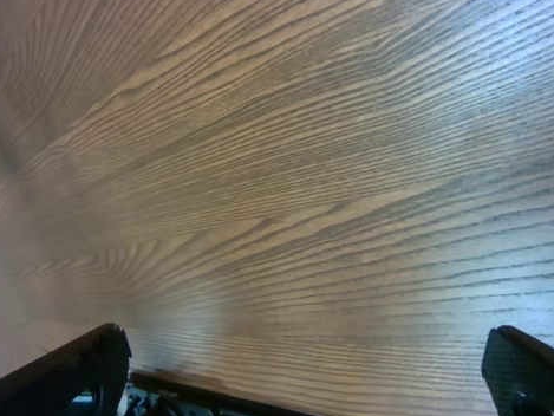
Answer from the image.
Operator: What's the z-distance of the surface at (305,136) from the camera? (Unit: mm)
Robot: 275
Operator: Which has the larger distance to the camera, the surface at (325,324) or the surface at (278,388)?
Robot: surface at (278,388)
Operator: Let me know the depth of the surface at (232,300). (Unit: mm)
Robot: 398
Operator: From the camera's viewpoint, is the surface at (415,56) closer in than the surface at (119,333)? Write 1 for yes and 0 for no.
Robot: 0
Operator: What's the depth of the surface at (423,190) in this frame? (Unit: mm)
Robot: 232
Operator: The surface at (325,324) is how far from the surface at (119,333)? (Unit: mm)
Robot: 253
